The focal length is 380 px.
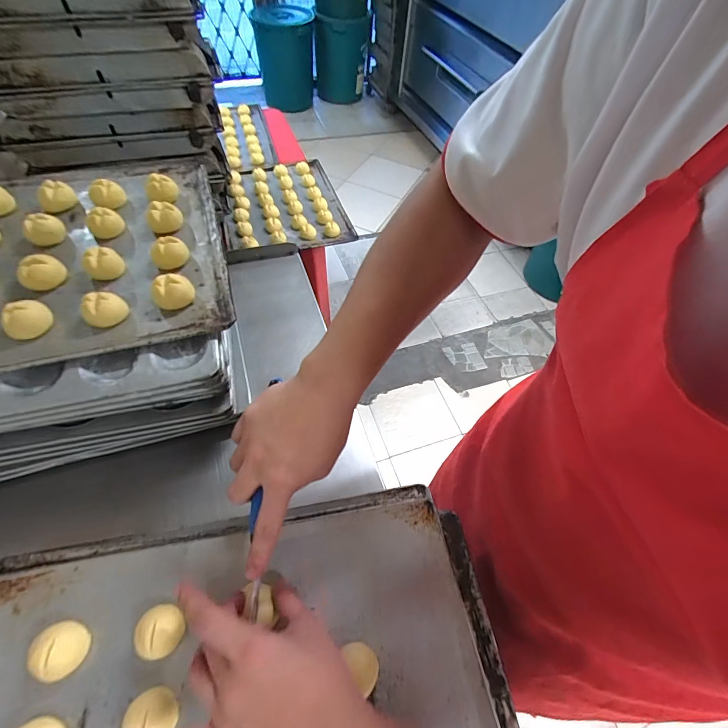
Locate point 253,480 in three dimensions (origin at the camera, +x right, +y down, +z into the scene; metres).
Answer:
(-0.096, 0.101, 0.334)

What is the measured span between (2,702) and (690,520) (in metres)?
0.514

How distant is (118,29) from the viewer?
2.326 feet

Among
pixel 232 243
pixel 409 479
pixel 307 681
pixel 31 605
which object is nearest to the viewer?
pixel 307 681

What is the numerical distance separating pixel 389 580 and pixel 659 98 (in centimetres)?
42.4

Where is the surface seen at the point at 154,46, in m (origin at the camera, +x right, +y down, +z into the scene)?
(-0.401, -0.608, 0.737)

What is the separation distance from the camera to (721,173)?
0.157 metres

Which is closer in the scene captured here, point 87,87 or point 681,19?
point 681,19

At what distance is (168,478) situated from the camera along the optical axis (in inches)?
19.53

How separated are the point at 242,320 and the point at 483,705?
1.886 feet

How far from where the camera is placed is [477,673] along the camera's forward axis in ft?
1.158

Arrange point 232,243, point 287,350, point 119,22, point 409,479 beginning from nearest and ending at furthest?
point 287,350, point 119,22, point 232,243, point 409,479

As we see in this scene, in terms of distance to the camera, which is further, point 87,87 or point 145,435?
point 87,87

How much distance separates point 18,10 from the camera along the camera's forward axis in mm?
643

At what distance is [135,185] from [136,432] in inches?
13.89

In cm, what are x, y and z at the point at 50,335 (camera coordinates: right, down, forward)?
(-32.0, -2.9, 39.3)

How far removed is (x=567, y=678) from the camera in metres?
0.378

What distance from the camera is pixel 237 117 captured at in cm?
144.1

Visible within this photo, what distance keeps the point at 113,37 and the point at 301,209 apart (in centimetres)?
49.9

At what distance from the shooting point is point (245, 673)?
26.5 cm

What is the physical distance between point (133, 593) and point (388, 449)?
109.6 cm

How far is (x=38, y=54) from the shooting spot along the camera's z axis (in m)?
0.700

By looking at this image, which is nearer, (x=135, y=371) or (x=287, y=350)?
(x=135, y=371)
